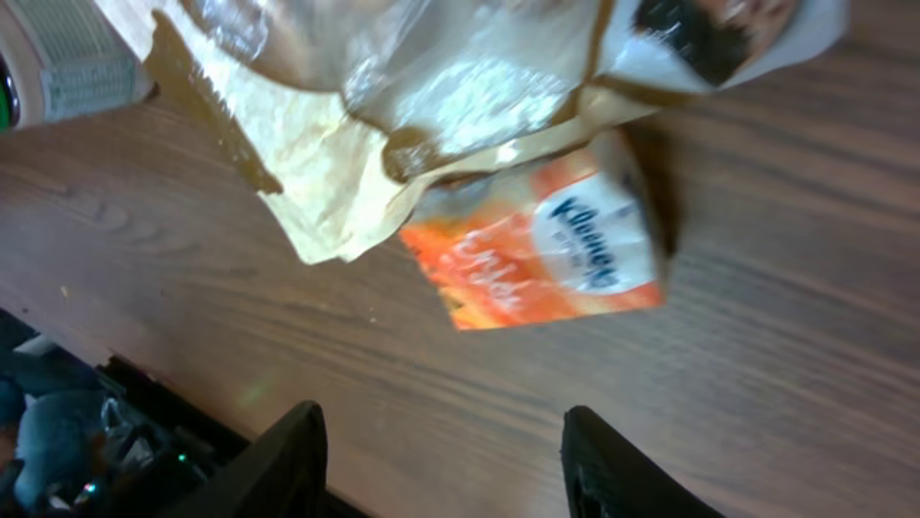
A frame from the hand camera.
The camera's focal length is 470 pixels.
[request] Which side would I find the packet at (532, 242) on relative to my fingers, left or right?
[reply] Right.
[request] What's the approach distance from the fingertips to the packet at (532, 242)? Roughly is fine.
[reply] 49 millimetres.
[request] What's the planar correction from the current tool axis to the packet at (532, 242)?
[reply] 21 millimetres right, then 21 millimetres up.
